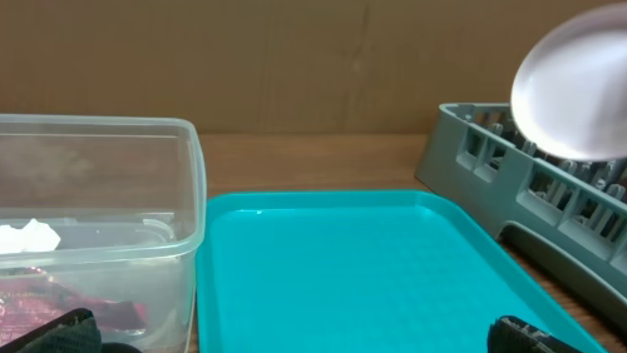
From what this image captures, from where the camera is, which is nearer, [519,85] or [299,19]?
[519,85]

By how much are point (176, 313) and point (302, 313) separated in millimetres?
115

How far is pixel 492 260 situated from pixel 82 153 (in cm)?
40.3

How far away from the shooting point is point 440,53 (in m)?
0.661

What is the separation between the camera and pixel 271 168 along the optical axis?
1.752 ft

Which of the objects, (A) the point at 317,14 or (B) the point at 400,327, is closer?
(B) the point at 400,327

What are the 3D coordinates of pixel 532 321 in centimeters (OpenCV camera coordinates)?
(18.8, 12.5, 35.3)

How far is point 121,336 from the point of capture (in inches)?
8.89

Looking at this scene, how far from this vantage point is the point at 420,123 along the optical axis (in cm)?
71.6

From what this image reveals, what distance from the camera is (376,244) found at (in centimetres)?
41.4

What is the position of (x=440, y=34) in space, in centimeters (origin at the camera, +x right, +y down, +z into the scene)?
(19.7, -22.0, 64.5)

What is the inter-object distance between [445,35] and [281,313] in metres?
0.520

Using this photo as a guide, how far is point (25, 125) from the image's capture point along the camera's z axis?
0.320m

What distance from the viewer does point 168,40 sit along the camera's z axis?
527mm

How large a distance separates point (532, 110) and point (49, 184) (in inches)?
20.75

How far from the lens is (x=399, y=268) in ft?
1.272

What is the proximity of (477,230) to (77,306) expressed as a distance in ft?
1.262

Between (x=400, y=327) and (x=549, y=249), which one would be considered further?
(x=549, y=249)

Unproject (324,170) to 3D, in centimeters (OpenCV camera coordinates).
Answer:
(1.4, -0.7, 54.9)

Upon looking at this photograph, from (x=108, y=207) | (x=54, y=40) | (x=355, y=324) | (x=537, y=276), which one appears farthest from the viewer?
(x=54, y=40)

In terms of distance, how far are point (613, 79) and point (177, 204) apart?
0.487 m

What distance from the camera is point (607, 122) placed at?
1.498 feet

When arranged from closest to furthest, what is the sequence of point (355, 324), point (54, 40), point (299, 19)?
point (355, 324), point (54, 40), point (299, 19)
